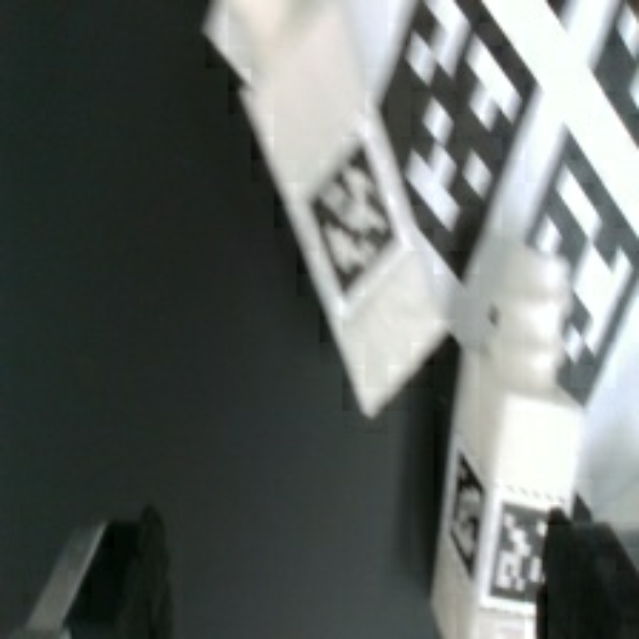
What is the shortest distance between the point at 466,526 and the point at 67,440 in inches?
5.48

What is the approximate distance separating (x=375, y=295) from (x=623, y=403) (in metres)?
0.11

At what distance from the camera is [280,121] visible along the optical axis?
5.16 inches

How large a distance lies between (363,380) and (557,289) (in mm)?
65

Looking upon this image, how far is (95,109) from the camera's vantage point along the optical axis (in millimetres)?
145

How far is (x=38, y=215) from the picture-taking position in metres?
0.15

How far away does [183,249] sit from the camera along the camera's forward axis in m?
0.15

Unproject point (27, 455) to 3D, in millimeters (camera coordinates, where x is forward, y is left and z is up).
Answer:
(154, 101, -27)

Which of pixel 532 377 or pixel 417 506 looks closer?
pixel 532 377

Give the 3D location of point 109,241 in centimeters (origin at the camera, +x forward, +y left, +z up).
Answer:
(15.0, 7.1, 1.4)

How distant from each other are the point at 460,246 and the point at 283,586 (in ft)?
0.32

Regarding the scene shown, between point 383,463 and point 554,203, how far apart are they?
83 mm

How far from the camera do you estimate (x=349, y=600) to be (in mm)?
177

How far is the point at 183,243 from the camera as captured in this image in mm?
153

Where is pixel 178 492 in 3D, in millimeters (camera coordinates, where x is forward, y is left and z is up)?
(163, 53, -36)

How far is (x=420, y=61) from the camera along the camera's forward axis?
15.4cm

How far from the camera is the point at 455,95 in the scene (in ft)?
0.52

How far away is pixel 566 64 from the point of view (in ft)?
0.53

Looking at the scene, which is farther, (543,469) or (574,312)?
(574,312)
